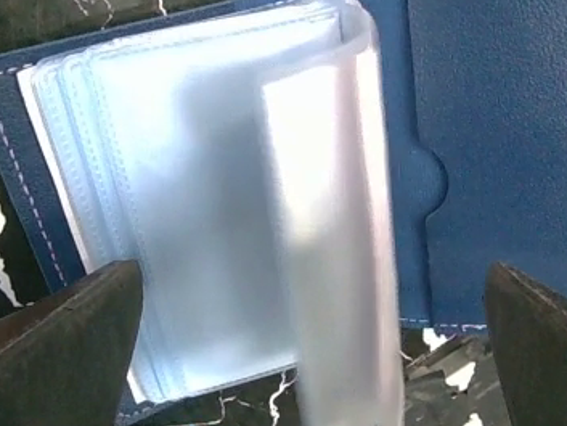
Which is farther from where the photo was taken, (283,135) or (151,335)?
(151,335)

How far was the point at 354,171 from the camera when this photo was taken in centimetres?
13.8

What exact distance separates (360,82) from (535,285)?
55 mm

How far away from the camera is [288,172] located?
13.5 cm

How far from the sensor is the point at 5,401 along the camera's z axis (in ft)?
0.29

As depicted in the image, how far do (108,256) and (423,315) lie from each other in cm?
9.1

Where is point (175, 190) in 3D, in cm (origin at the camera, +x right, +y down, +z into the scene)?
(-2.4, -0.5, 14.4)

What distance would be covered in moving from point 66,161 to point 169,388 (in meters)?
0.07

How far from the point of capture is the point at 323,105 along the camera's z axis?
0.13 metres

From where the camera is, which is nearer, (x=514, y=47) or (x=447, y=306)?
(x=514, y=47)

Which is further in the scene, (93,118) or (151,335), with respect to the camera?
(151,335)

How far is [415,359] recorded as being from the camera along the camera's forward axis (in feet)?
0.71

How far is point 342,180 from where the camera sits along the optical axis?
0.14 m

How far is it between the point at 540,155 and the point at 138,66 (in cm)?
9.5

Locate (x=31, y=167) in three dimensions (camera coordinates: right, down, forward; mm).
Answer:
(-55, -10, 140)

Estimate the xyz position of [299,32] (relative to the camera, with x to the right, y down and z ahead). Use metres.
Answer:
(0.004, -0.039, 0.136)

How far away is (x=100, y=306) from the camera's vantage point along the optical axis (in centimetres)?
12.4

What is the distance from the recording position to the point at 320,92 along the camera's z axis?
13.0cm

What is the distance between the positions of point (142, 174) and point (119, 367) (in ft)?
0.14

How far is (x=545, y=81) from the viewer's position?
14.0 centimetres

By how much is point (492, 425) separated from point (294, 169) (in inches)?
6.69
